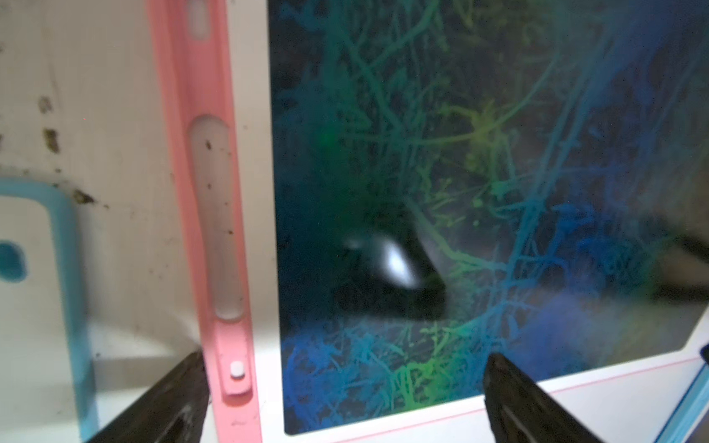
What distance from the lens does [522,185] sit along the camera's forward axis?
0.327 feet

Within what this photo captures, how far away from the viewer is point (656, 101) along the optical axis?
0.326ft

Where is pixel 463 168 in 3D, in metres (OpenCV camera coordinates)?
(0.035, -0.016, 0.092)

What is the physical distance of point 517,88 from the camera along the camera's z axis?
8.5 cm

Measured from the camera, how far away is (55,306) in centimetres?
7.3

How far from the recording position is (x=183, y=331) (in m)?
0.090

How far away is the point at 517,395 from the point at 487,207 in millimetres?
53

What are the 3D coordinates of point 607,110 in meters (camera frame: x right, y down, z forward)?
(0.086, -0.036, 0.096)

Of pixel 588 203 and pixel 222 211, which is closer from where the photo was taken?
pixel 222 211

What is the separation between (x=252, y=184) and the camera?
77 millimetres

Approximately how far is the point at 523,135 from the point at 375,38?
2.24 inches

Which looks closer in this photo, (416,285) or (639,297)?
(416,285)

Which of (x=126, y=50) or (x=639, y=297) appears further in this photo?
(x=639, y=297)

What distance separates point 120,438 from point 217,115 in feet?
0.239

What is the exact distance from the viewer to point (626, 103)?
97 millimetres

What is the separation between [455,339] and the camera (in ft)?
0.408

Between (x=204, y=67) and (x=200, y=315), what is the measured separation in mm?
69

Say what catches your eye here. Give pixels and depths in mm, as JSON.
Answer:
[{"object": "pink writing tablet", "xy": [467, 134], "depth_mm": 87}]
